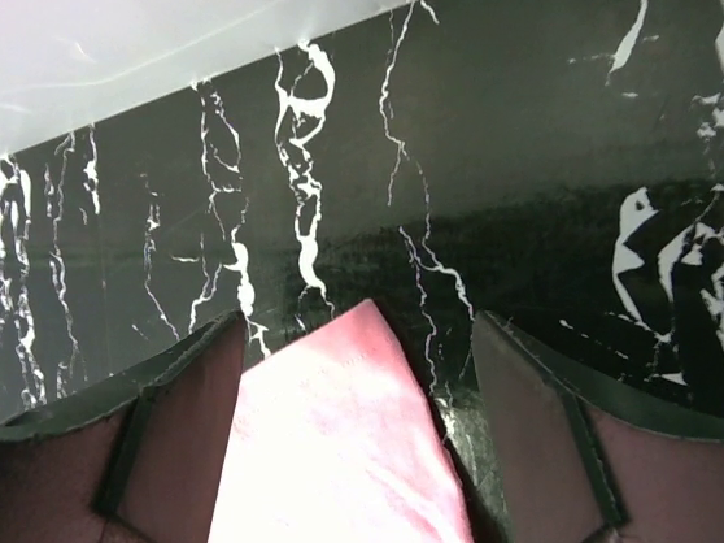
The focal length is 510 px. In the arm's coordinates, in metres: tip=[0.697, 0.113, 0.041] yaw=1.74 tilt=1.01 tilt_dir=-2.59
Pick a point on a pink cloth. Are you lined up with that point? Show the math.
Pink cloth: at (339, 473)
Where the gripper would land if it went straight down: (391, 318)
Offset right in the image ≈ -0.022 m
Offset up in the image ≈ -0.056 m
Image right, in the arm's axes = (cos(yaw), sin(yaw)) = (cos(1.74), sin(1.74)) = (-0.168, 0.986)
Image up, in the arm's axes = (-sin(yaw), cos(yaw)) = (-0.986, -0.168)
Move = offset right × image right + offset up × image up = -0.022 × (-0.168, 0.986) + (-0.056) × (-0.986, -0.168) = (0.059, -0.012) m
Goal = tip + move = (0.697, 0.113) + (0.059, -0.012) = (0.756, 0.101) m
Length of the move = √(0.059² + (-0.012)²) = 0.060 m
Lined up (within 0.02 m)? 0.060 ≥ 0.02, so no
